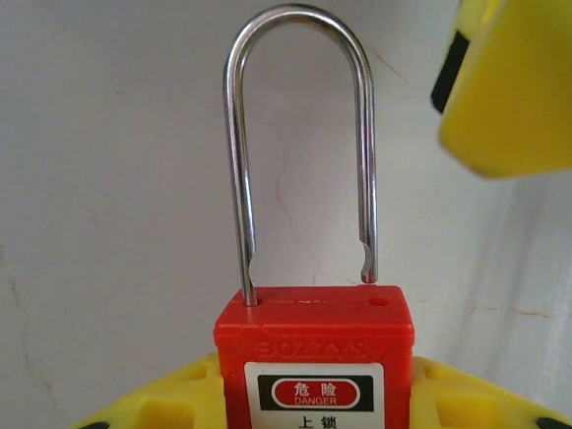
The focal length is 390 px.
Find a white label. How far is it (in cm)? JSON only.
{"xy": [318, 413], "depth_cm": 7.5}
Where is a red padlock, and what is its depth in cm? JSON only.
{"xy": [316, 358], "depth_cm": 7.3}
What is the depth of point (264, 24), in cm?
7.6
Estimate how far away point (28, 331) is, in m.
0.219
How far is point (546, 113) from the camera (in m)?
0.055
